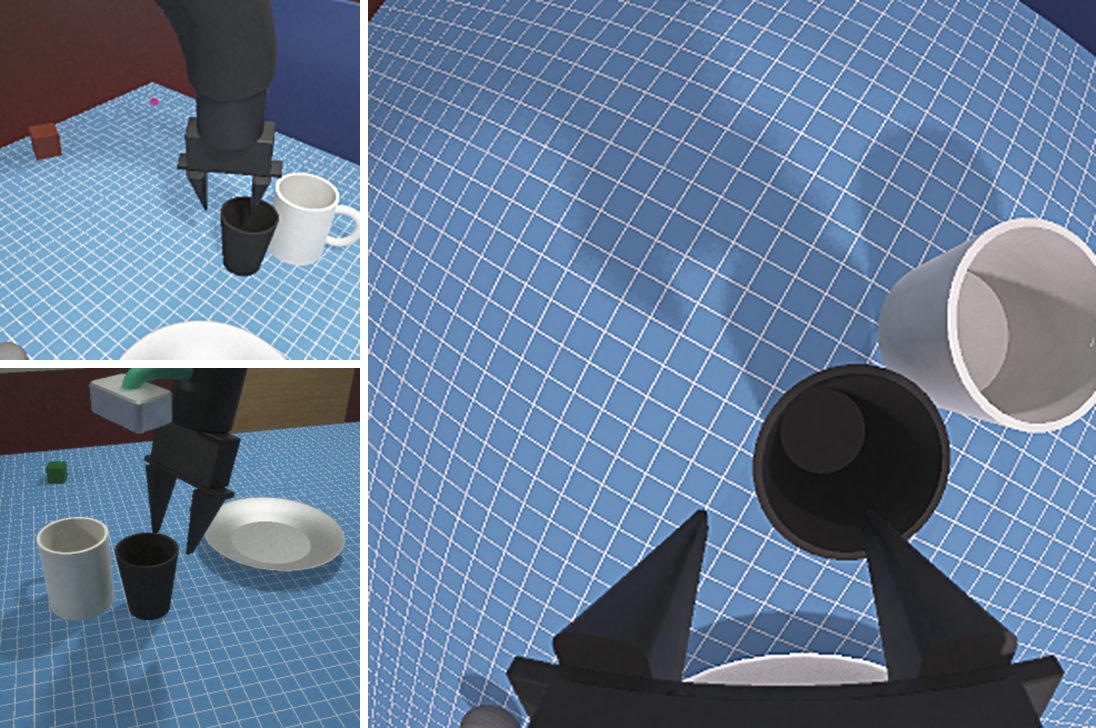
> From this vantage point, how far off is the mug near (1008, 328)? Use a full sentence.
The range from the camera to the mug near (1008, 328) is 216 millimeters.
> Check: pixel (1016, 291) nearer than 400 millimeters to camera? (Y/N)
Y
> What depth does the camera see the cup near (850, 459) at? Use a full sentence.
Measured from the camera, the cup near (850, 459) is 221 millimeters away.
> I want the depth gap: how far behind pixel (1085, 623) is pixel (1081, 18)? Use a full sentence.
The distance from the camera to pixel (1081, 18) exceeds that to pixel (1085, 623) by 106 millimeters.
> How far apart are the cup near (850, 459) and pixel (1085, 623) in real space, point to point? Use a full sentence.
The cup near (850, 459) and pixel (1085, 623) are 208 millimeters apart.
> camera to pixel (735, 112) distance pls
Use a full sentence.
Pixel (735, 112) lies at roughly 225 millimeters from the camera.
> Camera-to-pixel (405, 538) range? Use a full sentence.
Pixel (405, 538) is at a depth of 238 millimeters.
